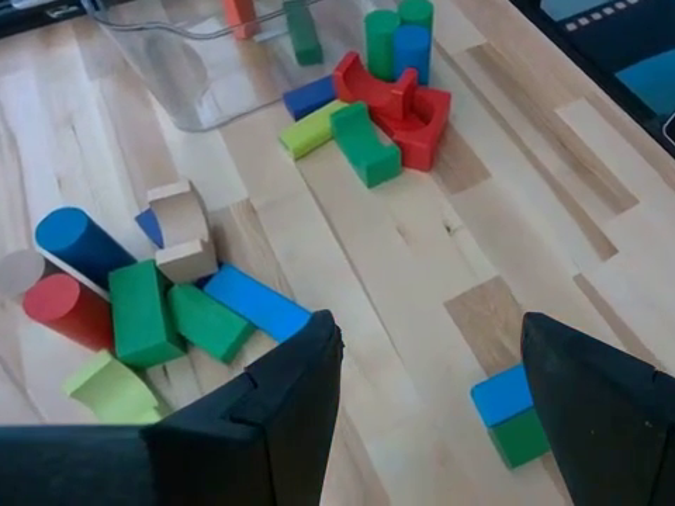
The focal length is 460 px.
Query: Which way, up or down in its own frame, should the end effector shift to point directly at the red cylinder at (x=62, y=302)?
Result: down
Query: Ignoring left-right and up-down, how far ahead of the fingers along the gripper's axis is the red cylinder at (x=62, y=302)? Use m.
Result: around 0.129 meters
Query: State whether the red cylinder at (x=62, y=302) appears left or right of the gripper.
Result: left
